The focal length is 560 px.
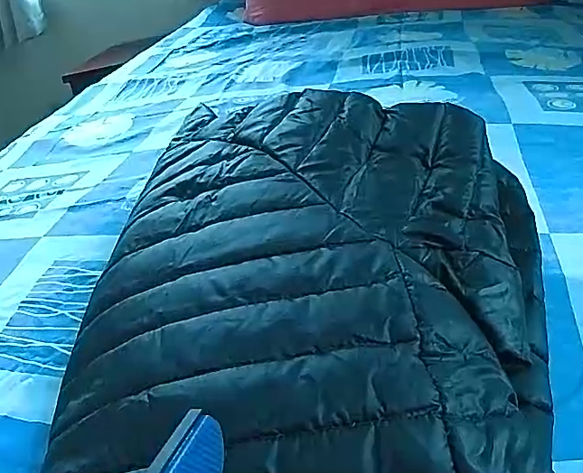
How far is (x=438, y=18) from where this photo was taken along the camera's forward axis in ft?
3.889

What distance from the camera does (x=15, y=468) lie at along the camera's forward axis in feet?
1.004

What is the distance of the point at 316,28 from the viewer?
4.038 ft

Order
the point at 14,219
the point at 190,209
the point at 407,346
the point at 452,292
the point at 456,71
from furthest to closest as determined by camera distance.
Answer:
the point at 456,71 > the point at 14,219 > the point at 190,209 > the point at 452,292 > the point at 407,346

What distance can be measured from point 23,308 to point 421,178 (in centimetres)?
34.6

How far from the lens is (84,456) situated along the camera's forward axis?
0.229m

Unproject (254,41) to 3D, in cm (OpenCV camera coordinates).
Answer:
(-9.6, -43.9, 120.4)

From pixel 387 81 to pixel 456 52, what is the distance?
18.6 cm

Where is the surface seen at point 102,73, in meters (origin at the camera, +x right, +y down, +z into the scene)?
(-0.657, -0.547, 1.760)

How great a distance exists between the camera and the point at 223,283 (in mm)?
276

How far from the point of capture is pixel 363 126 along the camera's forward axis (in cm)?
39.0

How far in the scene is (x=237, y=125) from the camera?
0.438 m

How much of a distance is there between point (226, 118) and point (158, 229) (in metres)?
0.153

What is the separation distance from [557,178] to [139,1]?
1.880 meters

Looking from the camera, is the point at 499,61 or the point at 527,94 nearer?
the point at 527,94

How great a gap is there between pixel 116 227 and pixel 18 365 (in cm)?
18.9

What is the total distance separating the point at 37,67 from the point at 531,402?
2.444m

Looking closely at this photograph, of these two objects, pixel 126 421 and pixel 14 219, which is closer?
pixel 126 421

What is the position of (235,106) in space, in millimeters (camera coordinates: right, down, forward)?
(-87, -191, 810)

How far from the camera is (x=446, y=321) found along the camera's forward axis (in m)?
0.231

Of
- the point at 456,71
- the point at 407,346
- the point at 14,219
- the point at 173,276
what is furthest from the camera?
the point at 456,71

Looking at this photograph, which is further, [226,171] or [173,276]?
[226,171]

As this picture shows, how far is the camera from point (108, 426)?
0.763 feet
